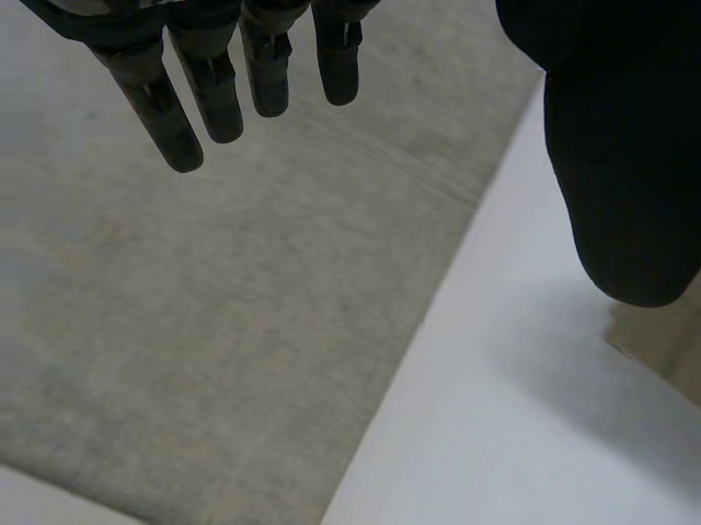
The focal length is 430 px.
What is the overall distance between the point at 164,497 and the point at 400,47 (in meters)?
0.66

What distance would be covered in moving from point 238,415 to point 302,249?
23.1cm

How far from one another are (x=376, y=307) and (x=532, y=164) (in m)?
0.26

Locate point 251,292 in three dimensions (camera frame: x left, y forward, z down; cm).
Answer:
(12.8, 54.8, 3.4)

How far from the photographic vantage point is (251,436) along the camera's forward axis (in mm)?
560

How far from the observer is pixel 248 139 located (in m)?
0.54

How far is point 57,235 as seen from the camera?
0.52 meters

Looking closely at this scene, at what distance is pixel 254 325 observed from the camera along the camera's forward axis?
1.809ft

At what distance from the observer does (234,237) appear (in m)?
0.54

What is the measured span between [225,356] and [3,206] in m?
0.32

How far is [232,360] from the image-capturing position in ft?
1.81

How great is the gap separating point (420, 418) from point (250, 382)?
23.3cm

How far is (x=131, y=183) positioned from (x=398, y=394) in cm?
41.6

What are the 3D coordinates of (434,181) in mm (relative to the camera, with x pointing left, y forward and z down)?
(-109, 568, -113)

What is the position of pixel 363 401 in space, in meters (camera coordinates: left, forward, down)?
(-0.015, 0.574, 0.182)

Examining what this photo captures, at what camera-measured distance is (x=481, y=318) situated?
42.8 centimetres

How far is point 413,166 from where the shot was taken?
1.849ft

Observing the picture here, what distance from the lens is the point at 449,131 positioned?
0.57 m
